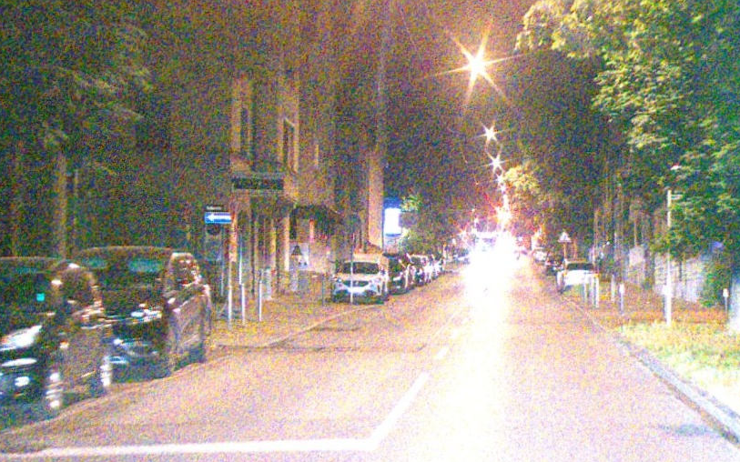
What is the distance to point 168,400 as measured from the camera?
1702 cm

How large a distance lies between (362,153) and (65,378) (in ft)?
209

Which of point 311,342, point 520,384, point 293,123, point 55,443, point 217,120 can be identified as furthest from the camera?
point 293,123

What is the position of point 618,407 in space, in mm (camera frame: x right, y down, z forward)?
(2565, 1752, 15033)

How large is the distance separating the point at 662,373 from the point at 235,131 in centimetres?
2811

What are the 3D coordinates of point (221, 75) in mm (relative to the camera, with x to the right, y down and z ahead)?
(-4477, -4545, 46209)

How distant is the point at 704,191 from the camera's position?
2729 cm

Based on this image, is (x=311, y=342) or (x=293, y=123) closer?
(x=311, y=342)

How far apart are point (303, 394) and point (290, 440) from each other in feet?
15.0

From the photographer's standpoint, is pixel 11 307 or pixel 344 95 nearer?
pixel 11 307

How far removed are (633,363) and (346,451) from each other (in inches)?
425

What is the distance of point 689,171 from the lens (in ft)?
81.9

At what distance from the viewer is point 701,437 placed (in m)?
12.4

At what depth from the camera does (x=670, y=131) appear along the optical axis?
995 inches

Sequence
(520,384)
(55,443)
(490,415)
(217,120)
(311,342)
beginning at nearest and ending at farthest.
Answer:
(55,443) → (490,415) → (520,384) → (311,342) → (217,120)

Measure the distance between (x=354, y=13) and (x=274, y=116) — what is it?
30832 millimetres

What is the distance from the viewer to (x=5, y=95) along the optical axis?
2364cm

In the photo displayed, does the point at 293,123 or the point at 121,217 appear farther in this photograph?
the point at 293,123

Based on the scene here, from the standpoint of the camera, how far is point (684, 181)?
1057 inches

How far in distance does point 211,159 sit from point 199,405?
98.9 ft

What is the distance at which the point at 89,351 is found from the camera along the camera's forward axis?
16.2 m

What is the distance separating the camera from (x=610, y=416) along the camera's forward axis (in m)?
14.3

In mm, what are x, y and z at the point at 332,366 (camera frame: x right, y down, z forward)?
(-539, 1901, 22003)
